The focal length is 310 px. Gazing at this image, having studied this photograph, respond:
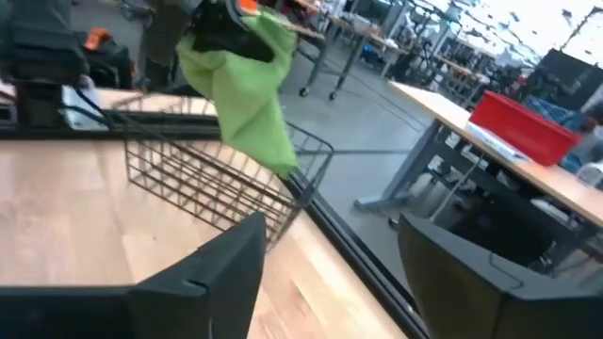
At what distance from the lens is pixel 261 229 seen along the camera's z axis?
9.2 centimetres

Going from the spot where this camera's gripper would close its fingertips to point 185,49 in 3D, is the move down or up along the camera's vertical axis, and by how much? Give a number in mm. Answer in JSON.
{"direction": "up", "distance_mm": 136}

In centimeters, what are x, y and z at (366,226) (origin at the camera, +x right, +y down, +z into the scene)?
(41.7, 37.0, 203.4)

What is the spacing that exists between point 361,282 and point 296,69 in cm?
404.8

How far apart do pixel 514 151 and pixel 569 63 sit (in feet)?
6.731

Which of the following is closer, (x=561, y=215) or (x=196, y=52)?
(x=196, y=52)

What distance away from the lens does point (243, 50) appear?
1.002 ft

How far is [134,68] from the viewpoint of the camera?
1.454m

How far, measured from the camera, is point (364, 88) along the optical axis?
4.929 metres

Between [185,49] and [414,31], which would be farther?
[414,31]

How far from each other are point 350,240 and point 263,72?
322mm

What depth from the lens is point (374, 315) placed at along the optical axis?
0.433 metres

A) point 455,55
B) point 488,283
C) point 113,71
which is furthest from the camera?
point 455,55

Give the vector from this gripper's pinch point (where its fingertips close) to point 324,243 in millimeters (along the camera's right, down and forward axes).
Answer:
(25, 103, 404)

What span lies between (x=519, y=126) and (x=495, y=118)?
13.8cm

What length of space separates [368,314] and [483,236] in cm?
208.3

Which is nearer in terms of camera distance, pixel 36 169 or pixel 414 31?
pixel 36 169

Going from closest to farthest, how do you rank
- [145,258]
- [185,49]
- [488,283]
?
[488,283] < [185,49] < [145,258]

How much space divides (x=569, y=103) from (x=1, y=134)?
3.814m

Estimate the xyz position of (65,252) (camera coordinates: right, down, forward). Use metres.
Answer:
(-0.259, 0.089, 0.329)

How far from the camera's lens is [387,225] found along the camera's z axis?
215.0cm

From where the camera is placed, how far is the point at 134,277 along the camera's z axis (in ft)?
1.113

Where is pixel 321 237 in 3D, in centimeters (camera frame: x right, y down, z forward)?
(3.1, 11.4, 52.1)

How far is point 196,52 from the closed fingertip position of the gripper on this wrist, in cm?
26.0

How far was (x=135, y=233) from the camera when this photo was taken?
0.383 metres

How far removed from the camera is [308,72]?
409.8 cm

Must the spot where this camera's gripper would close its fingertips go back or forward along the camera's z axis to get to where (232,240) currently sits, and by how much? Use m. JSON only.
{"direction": "back", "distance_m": 0.030}
